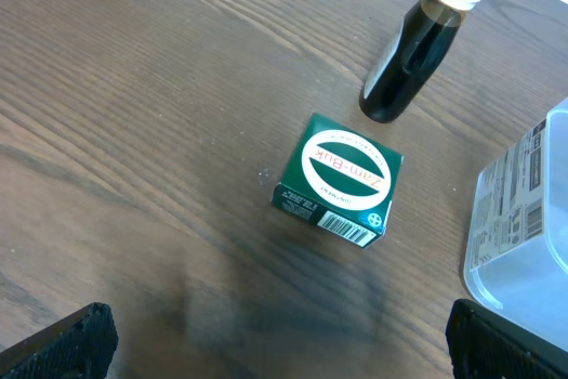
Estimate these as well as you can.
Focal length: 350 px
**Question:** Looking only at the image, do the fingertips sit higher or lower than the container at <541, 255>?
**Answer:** Lower.

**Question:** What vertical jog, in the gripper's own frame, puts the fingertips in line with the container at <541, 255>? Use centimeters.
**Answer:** 2.1 cm down.

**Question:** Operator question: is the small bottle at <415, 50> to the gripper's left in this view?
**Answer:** No.

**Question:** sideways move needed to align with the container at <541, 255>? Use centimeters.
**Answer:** 12.2 cm right.

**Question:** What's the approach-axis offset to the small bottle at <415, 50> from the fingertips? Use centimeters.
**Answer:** 16.3 cm.

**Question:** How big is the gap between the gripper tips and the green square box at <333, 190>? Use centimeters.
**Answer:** 11.5 cm.

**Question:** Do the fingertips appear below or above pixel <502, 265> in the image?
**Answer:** Below.

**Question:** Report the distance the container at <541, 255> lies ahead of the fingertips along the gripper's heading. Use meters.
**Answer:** 0.059 m.

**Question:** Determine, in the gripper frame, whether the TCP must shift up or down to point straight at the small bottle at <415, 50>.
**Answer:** Up.

